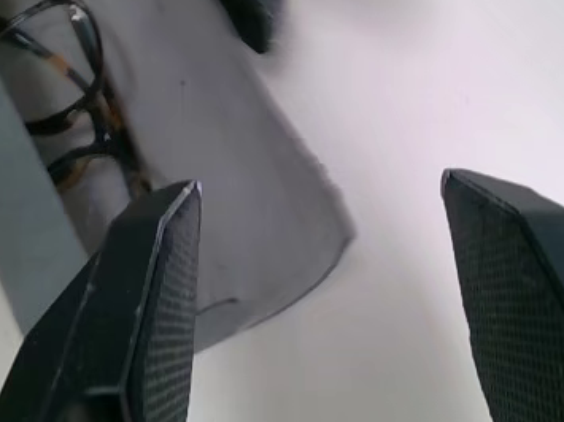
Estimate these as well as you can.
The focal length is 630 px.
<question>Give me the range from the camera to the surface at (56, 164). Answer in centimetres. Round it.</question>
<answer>About 20 cm.</answer>
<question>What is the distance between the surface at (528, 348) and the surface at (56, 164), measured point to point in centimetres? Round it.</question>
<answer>About 16 cm.</answer>
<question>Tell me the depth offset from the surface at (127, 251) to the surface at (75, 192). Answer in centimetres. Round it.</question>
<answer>About 12 cm.</answer>
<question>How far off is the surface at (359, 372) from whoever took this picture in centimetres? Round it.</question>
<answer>About 20 cm.</answer>
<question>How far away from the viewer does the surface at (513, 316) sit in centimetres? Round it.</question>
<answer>About 8 cm.</answer>
